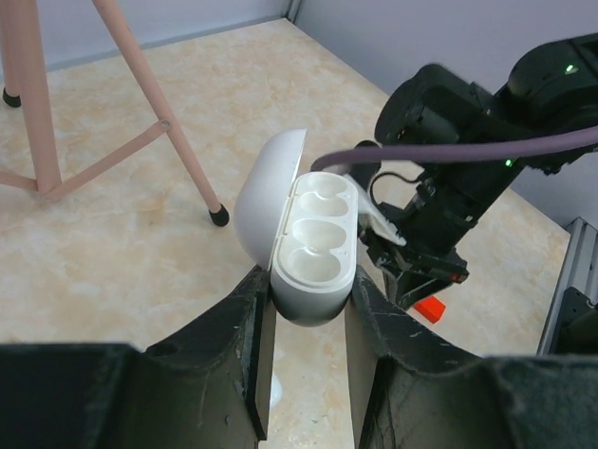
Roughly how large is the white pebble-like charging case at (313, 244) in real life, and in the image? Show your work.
True span ≈ 5.4 cm
Edges: (261, 150), (345, 301)
Span in the image = sqrt((345 - 261)^2 + (301 - 150)^2) = 173 px
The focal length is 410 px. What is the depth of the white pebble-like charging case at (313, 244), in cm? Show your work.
Depth = focal length * true span / span in the image = 410 * 5.4 / 173 = 12.8 cm
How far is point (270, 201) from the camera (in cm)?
11.3
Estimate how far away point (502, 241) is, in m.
0.65
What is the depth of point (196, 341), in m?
0.08
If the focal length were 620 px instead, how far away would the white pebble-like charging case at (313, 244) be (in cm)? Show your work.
Depth = focal length * true span / span in the image = 620 * 5.4 / 173 = 19.4 cm
